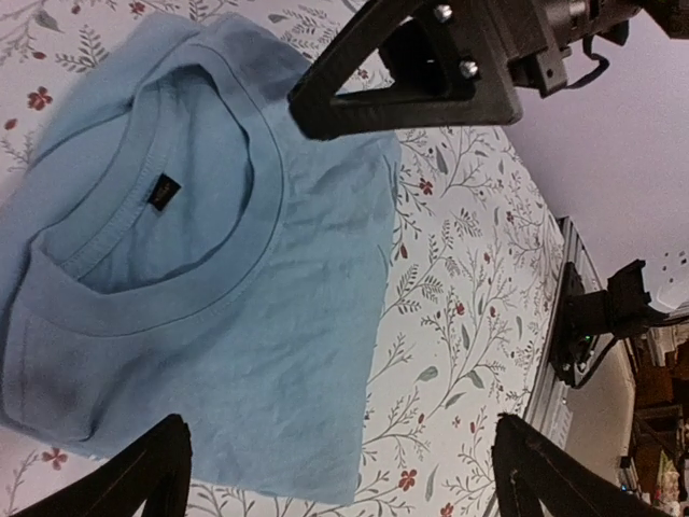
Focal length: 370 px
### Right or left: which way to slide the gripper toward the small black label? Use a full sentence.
In the photo, the small black label is found to the left of the gripper.

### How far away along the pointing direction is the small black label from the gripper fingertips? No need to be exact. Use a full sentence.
Measured along the approach axis, the fingertips are short of the small black label by 0.10 m.

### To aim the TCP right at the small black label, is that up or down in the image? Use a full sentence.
Aiming the end effector at the small black label requires, in the camera image, a move up.

